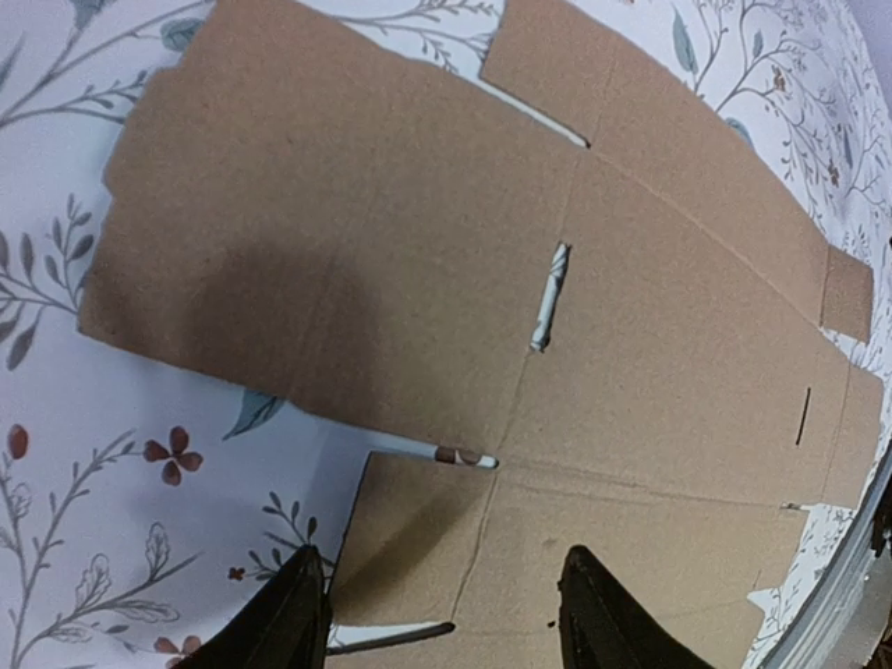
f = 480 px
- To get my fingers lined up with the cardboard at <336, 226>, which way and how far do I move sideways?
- left 0.9 in
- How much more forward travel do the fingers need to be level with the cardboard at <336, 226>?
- 1.6 in
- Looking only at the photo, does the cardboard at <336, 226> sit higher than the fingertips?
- yes
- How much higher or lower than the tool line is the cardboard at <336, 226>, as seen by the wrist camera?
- up 2.5 in
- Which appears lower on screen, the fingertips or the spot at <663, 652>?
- the spot at <663, 652>
